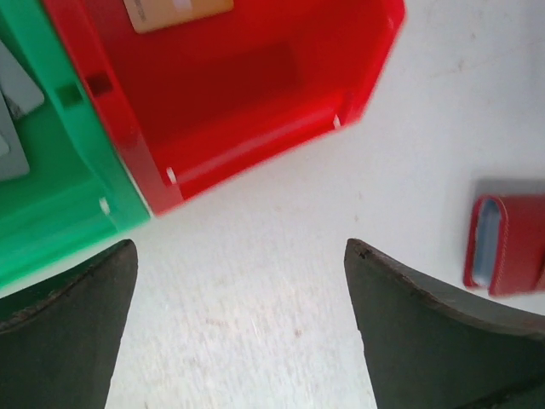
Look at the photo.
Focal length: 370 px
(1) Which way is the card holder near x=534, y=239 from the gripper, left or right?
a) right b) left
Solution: a
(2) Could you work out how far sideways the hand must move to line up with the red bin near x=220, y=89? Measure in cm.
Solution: Left by 1.1 cm.
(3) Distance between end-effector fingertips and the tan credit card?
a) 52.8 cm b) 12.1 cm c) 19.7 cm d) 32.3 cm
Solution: b
